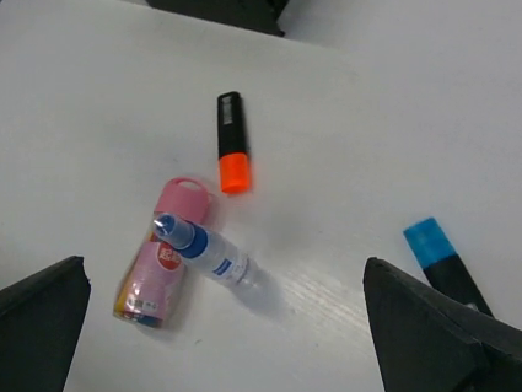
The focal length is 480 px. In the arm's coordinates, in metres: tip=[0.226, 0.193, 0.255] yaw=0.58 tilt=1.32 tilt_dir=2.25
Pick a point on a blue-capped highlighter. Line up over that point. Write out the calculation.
Blue-capped highlighter: pixel (442, 262)
Going straight down, the gripper lands at: (356, 360)
Error right in the picture ~ 0.068 m
Error up in the picture ~ 0.062 m
Picture right, in the arm's axes = (cos(yaw), sin(yaw)) = (cos(0.58), sin(0.58)) = (0.836, 0.548)
Picture up, in the arm's axes = (-sin(yaw), cos(yaw)) = (-0.548, 0.836)
Move = error right * picture right + error up * picture up = 0.068 * (0.836, 0.548) + 0.062 * (-0.548, 0.836) = (0.023, 0.089) m
Target = tip + move = (0.226, 0.193) + (0.023, 0.089) = (0.249, 0.282) m
Length of the move = sqrt(0.023**2 + 0.089**2) = 0.092 m
Lined up before moving (within 0.02 m)? 0.092 >= 0.02, so no
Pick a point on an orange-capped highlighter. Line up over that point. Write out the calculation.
Orange-capped highlighter: pixel (233, 143)
Going straight down, the gripper lands at: (356, 360)
Error right in the picture ~ -0.091 m
Error up in the picture ~ 0.192 m
Picture right, in the arm's axes = (cos(yaw), sin(yaw)) = (cos(0.58), sin(0.58)) = (0.836, 0.548)
Picture up, in the arm's axes = (-sin(yaw), cos(yaw)) = (-0.548, 0.836)
Move = error right * picture right + error up * picture up = -0.091 * (0.836, 0.548) + 0.192 * (-0.548, 0.836) = (-0.181, 0.111) m
Target = tip + move = (0.226, 0.193) + (-0.181, 0.111) = (0.045, 0.304) m
Length of the move = sqrt((-0.181)**2 + 0.111**2) = 0.212 m
Lined up before moving (within 0.02 m)? 0.212 >= 0.02, so no
